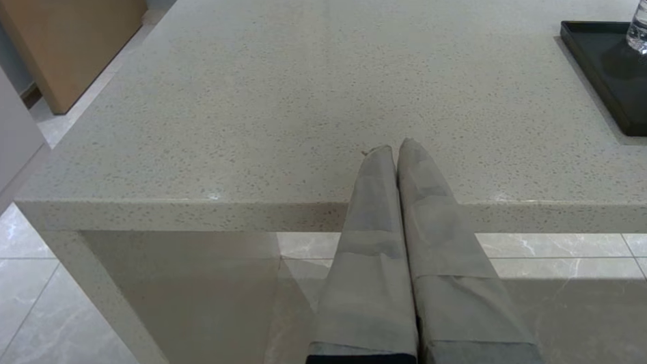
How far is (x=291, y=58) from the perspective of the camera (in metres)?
0.579

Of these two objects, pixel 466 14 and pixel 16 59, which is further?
pixel 16 59

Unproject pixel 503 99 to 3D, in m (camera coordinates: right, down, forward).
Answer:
(0.202, -0.093, 0.486)

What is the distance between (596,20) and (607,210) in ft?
1.168

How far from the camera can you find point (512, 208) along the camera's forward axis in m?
0.369

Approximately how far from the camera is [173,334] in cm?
63.0

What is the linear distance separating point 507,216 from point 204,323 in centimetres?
55.3

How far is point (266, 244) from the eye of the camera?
3.919ft

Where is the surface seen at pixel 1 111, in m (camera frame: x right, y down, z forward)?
(-1.173, -0.256, 1.697)

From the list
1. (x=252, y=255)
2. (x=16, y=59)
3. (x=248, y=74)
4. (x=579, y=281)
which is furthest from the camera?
(x=16, y=59)

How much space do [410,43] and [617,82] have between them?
257mm

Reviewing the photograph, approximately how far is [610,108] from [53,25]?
92.40 inches

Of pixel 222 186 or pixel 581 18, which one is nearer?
pixel 222 186

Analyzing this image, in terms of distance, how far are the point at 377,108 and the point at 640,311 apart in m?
1.178

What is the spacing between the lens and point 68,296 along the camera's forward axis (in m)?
1.441

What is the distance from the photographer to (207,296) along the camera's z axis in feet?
2.483

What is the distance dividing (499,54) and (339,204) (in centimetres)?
33.8

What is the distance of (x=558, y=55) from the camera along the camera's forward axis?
21.86 inches

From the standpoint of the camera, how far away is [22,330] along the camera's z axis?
4.507 ft

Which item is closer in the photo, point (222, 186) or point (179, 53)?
point (222, 186)

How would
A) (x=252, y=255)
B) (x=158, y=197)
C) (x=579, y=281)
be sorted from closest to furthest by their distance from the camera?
(x=158, y=197) < (x=252, y=255) < (x=579, y=281)

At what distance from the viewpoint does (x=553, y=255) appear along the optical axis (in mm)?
1326

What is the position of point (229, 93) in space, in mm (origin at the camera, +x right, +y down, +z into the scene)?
(-106, -102, 518)
